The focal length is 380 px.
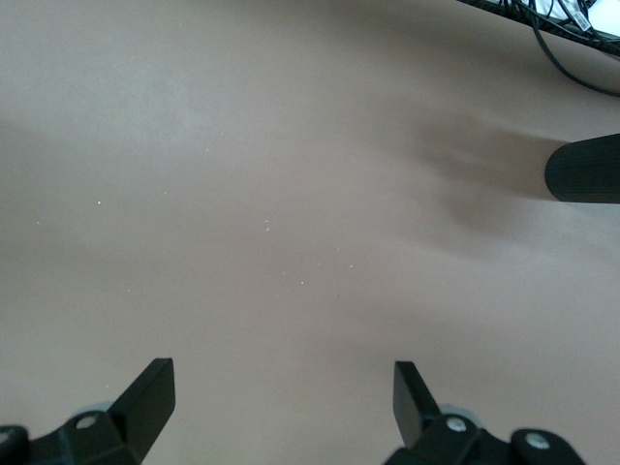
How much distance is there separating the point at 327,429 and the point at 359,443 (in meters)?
0.062

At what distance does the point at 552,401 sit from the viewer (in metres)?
0.647

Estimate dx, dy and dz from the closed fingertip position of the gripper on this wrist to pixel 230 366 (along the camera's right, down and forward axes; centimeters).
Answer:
(-12.7, 16.2, 46.1)

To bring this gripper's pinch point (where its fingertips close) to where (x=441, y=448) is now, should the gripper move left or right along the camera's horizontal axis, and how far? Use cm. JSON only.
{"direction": "right", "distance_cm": 4.4}

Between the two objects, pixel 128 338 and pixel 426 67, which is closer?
pixel 426 67

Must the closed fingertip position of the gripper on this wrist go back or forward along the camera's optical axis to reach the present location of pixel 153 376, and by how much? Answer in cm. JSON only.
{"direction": "back", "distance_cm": 3.2}

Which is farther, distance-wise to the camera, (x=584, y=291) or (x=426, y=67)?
(x=584, y=291)

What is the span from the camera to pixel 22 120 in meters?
0.572

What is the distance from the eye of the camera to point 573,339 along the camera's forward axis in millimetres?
635

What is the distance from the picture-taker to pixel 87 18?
558 mm

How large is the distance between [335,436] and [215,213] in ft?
1.417

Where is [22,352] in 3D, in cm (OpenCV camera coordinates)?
(-47.8, 19.5, 61.3)

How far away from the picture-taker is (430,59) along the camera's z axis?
57.6cm

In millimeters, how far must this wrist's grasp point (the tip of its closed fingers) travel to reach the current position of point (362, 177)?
465

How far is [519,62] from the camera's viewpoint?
0.580 metres

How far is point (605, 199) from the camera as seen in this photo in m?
0.488

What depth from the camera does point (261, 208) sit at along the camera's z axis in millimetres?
596

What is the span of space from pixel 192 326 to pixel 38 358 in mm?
262

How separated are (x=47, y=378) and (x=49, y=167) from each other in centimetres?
34.9

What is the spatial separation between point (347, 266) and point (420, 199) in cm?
16.1

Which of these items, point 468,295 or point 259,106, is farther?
point 468,295

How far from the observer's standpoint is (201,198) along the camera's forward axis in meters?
0.592

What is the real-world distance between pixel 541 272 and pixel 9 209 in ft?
2.843

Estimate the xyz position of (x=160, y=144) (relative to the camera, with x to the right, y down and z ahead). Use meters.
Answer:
(-0.237, -0.139, 0.581)

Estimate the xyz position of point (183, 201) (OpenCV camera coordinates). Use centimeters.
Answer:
(-20.4, -5.2, 59.2)
